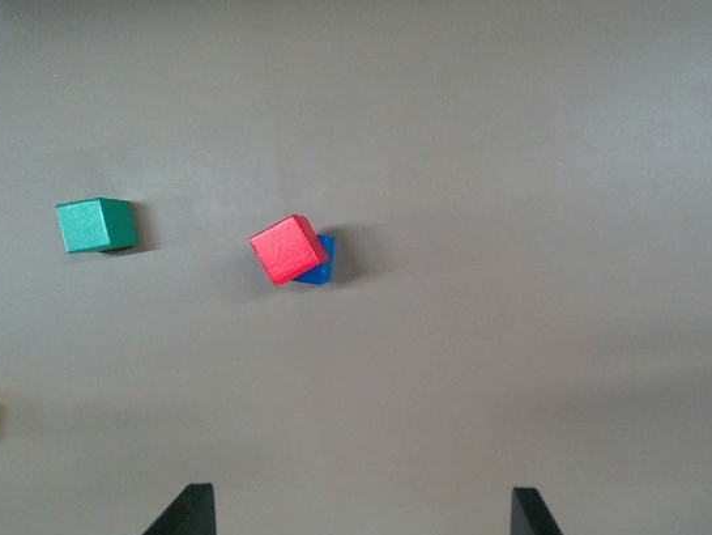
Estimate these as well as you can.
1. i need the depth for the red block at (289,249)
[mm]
452 millimetres.
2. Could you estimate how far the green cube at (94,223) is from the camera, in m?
The depth is 0.510 metres.
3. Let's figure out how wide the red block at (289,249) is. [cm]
Best guess: 5.4 centimetres.
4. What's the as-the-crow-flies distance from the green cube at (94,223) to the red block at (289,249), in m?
Looks like 0.222 metres.
